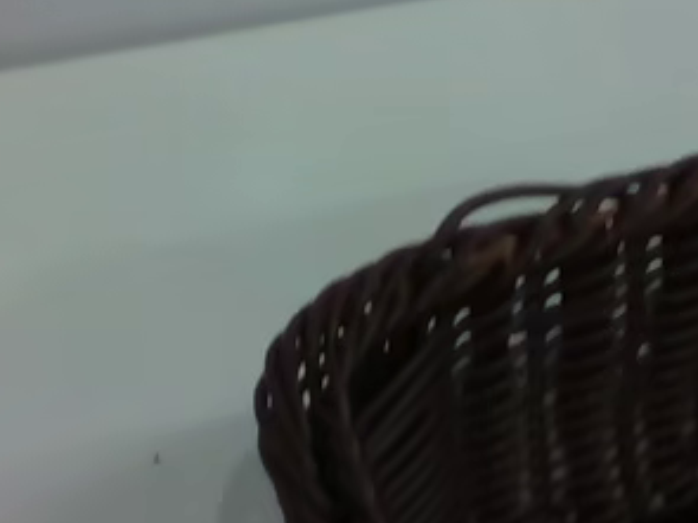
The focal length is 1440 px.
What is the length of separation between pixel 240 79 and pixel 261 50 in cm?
1.8

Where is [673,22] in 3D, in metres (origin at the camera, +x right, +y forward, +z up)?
(0.115, 0.516, 0.085)

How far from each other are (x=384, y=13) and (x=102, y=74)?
104mm

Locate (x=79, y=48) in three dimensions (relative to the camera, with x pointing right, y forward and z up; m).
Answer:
(-0.099, 0.521, 0.078)

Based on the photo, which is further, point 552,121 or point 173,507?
point 552,121

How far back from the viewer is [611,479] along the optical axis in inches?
14.26

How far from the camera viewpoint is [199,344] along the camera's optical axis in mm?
411

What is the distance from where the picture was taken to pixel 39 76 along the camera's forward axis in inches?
19.64

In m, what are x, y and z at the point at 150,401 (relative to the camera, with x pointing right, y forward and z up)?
(-0.055, 0.396, -0.039)

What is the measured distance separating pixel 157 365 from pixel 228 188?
75 millimetres

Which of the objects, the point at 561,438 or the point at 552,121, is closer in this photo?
the point at 561,438

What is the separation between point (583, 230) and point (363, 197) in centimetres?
14.6

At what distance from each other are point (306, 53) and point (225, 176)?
0.070 meters

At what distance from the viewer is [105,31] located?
521 mm

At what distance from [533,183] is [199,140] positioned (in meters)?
0.110

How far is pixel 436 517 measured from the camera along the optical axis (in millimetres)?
335

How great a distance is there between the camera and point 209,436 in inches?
15.27

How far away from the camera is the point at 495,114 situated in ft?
1.571

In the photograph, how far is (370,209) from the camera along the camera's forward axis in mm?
449

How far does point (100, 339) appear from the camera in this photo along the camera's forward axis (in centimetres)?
41.1
